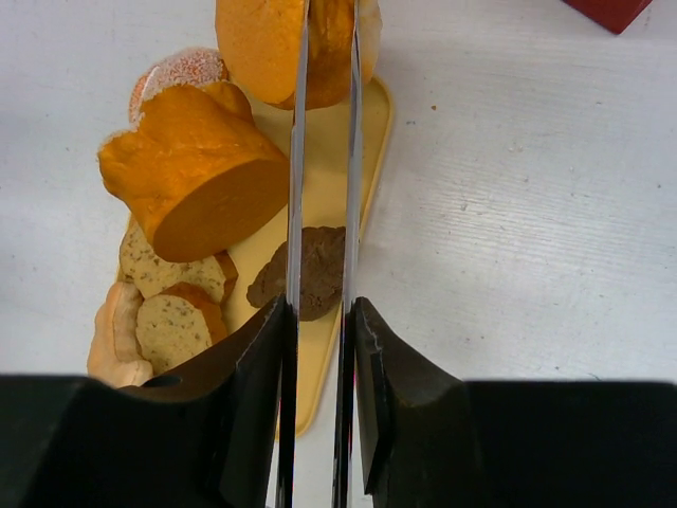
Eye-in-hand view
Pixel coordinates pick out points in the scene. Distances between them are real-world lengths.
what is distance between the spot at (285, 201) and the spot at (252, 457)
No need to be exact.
28 cm

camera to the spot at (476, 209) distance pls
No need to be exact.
31 cm

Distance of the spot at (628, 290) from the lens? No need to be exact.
28 cm

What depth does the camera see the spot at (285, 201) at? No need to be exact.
34 cm

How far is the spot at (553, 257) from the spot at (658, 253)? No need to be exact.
6 cm

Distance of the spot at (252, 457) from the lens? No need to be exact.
8 cm

